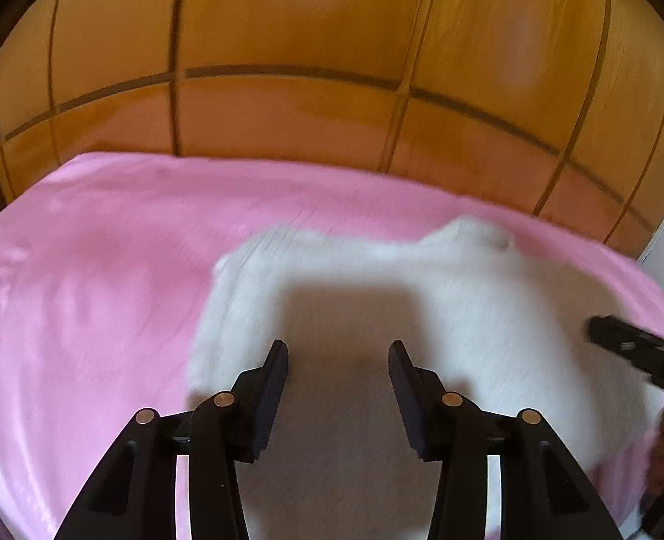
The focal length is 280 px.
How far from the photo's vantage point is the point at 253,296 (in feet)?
0.577

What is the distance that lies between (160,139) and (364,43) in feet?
1.319

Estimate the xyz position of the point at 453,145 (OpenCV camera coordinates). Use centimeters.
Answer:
(22.2, -23.2, 43.2)

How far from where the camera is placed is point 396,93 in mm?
377

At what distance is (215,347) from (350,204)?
0.255 meters

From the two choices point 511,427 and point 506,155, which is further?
point 506,155

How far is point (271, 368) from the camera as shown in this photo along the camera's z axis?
0.099 m

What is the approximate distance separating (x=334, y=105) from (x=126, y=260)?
14.99 inches

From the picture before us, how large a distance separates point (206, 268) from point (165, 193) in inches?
7.02

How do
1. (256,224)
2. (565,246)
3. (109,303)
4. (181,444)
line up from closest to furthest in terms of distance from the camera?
(181,444) → (109,303) → (256,224) → (565,246)

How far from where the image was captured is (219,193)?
1.056 ft

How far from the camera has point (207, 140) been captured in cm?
42.8

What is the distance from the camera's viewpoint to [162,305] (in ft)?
0.594

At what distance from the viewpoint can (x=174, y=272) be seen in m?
0.206

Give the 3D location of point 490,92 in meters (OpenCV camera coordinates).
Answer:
(0.276, -0.317, 0.348)

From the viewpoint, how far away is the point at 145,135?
0.393 meters

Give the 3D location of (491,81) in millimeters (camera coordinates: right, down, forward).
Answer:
(273, -332, 333)

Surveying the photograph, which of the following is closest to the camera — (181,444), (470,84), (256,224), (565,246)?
(181,444)

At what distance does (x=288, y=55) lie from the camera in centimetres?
33.4

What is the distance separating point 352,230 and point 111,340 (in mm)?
247

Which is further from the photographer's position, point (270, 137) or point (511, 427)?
point (270, 137)

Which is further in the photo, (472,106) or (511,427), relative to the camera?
(472,106)

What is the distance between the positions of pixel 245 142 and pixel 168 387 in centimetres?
42.9
